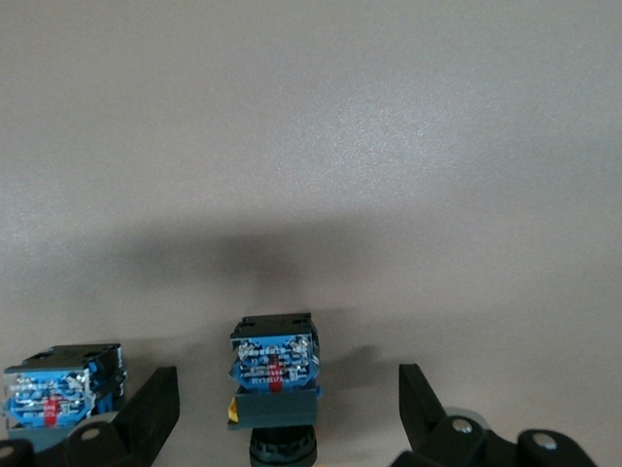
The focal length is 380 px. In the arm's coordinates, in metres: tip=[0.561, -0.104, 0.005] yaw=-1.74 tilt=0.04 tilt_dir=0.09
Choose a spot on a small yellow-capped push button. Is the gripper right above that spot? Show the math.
Small yellow-capped push button: pixel (275, 375)
Going straight down, the gripper lands at: (288, 372)
Error right in the image ≈ -0.004 m
Error up in the image ≈ 0.002 m
Image right, in the arm's axes = (cos(yaw), sin(yaw)) = (cos(-1.74), sin(-1.74)) = (-0.168, -0.986)
Image up, in the arm's axes = (-sin(yaw), cos(yaw)) = (0.986, -0.168)
Move = error right · image right + error up · image up = -0.004 · (-0.168, -0.986) + 0.002 · (0.986, -0.168) = (0.003, 0.004) m
New position = tip + move = (0.561, -0.104) + (0.003, 0.004) = (0.564, -0.100) m
Distance to move = √(0.003² + 0.004²) = 0.005 m
Lined up (within 0.02 m)? 0.005 < 0.02, so yes
